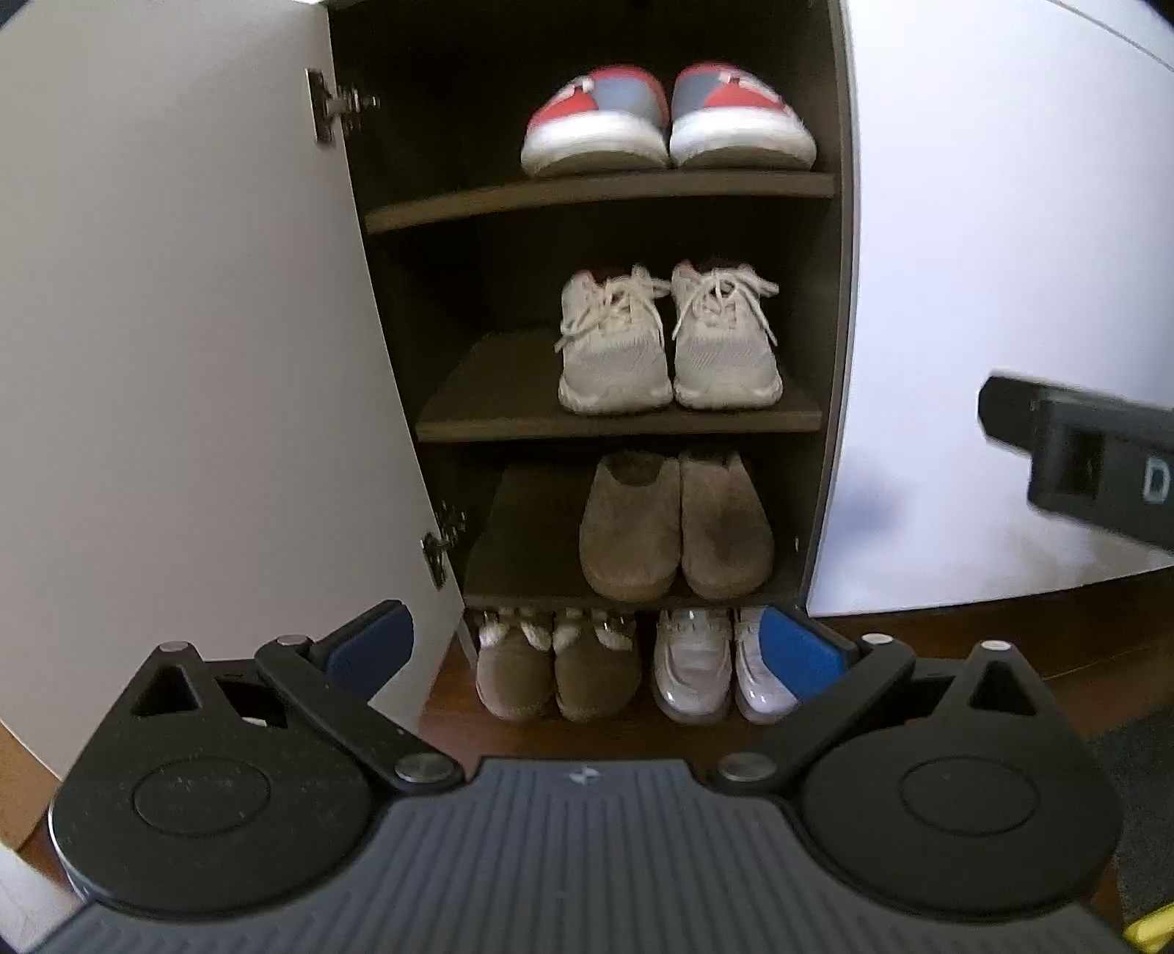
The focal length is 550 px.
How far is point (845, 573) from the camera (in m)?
0.52
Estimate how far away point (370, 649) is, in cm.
11.3
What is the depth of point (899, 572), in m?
0.51
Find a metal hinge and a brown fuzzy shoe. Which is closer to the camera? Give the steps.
Metal hinge: pixel (323, 117), depth ≈ 30.7 cm
Brown fuzzy shoe: pixel (727, 541), depth ≈ 57.5 cm
Comparison: 30.7 < 57.5
Closer to the camera: metal hinge
